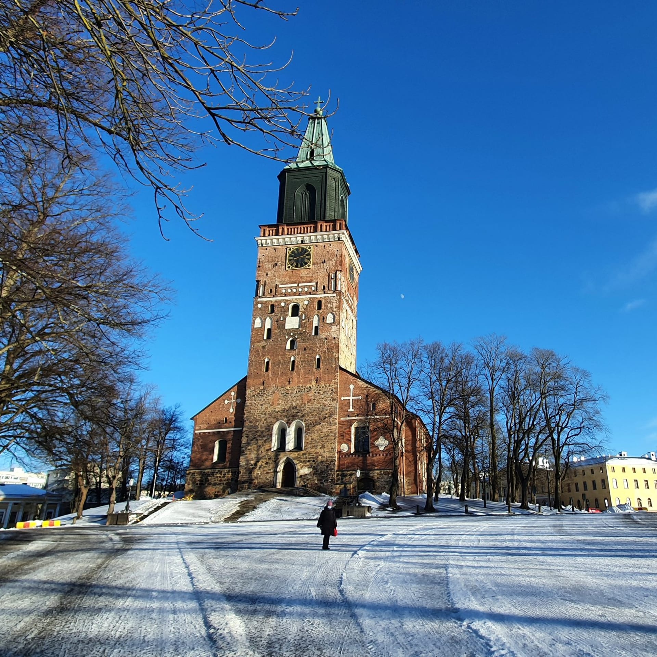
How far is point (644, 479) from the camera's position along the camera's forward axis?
76250 millimetres

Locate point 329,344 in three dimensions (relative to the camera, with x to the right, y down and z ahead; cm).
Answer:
(3, 105, 3819)

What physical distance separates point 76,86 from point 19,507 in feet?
202

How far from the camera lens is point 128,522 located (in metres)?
26.6

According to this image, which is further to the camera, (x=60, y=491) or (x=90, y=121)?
(x=60, y=491)

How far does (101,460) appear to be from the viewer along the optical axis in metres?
21.7

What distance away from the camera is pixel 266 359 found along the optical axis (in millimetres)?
38594

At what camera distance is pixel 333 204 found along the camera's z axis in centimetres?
4166

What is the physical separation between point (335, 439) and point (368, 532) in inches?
820

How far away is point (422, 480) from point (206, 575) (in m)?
37.8

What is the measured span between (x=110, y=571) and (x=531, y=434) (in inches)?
1332

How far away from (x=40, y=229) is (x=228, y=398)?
30.1 metres

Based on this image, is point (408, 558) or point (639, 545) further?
point (639, 545)

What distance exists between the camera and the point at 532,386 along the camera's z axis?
37281 millimetres

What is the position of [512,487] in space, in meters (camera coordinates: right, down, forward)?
(11.62, 10.08, 35.91)

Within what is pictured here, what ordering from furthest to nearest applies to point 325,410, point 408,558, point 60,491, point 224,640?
point 60,491
point 325,410
point 408,558
point 224,640

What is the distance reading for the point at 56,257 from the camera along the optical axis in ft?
26.1

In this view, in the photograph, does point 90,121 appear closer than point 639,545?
Yes

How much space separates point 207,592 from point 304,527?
1268cm

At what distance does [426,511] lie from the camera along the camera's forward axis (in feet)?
97.6

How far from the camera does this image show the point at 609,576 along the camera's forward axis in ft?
24.8

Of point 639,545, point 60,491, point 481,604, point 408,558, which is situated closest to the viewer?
point 481,604

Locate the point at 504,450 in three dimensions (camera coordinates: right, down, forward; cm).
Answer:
(1411, 982, 4556)
